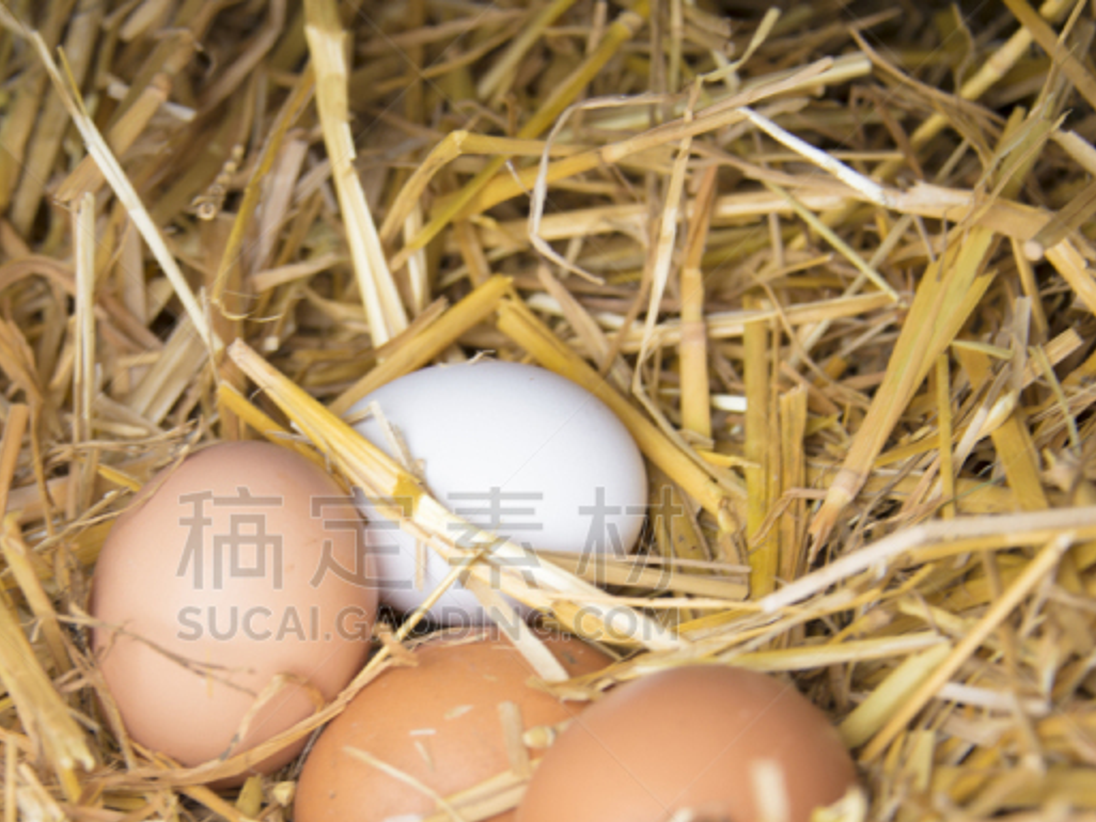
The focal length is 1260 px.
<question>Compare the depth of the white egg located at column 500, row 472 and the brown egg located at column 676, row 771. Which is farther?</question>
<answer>the white egg</answer>
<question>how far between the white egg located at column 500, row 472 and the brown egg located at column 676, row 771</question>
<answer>around 7.8cm</answer>
